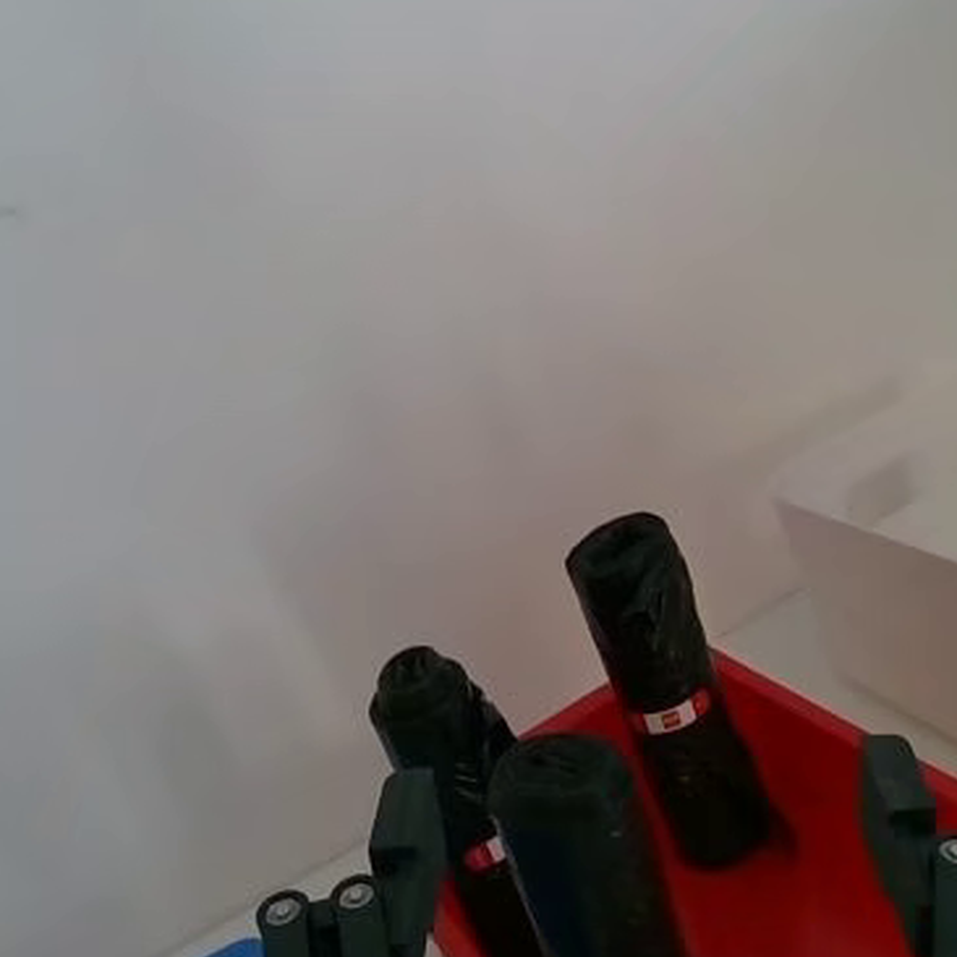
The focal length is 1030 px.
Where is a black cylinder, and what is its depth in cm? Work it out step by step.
Position in the image: (568, 814)
Opposite edges: (524, 896), (655, 850)
Size in the image = √((655 − 524)² + (896 − 850)²) = 139 px
Physical size ≈ 3.7 cm
Distance from the camera = focal length × physical size / size in the image = 1030 × 3.7 / 139 = 27.4 cm
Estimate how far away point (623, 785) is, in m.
0.271
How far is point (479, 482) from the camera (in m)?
0.543
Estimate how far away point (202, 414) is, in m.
0.471
